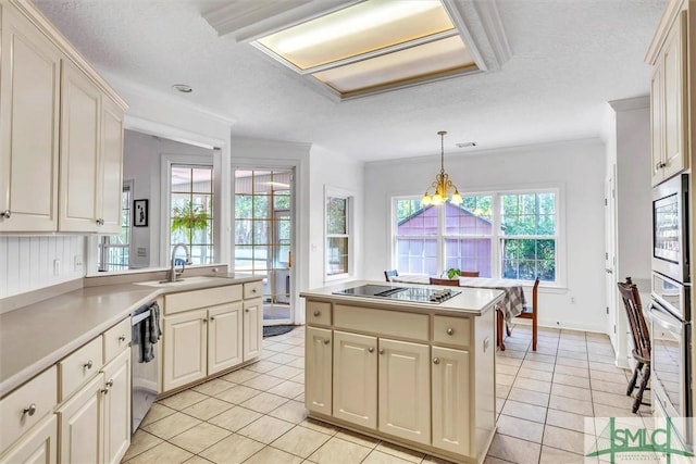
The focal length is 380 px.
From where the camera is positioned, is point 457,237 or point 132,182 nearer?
point 132,182

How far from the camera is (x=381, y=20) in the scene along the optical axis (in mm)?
2266

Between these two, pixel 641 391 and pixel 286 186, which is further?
pixel 286 186

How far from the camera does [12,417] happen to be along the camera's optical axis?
1145 millimetres

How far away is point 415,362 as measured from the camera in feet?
7.17

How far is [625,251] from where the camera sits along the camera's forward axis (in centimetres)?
363

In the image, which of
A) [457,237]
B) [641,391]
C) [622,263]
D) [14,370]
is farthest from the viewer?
[457,237]

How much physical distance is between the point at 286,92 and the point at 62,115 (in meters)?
1.85

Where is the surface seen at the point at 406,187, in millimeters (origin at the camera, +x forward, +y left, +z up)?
(6484, -995, 763)

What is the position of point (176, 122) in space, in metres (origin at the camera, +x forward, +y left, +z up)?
(3.63, 1.64, 1.05)

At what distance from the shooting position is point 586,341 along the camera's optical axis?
4.60 m

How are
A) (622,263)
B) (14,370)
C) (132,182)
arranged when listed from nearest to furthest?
1. (14,370)
2. (622,263)
3. (132,182)

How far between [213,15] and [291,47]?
0.57 m

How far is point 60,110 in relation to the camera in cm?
195

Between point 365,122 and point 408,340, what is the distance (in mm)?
2872

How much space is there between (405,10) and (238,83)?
5.28 ft

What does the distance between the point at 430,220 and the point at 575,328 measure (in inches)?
102

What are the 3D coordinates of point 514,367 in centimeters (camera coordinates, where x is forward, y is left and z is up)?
(372, -164, -133)

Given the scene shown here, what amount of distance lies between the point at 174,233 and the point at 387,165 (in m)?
3.65

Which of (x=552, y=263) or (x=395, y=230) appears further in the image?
(x=395, y=230)

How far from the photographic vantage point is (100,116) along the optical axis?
7.86ft

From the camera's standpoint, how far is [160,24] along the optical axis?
7.61 feet

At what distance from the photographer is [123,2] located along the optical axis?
211 centimetres
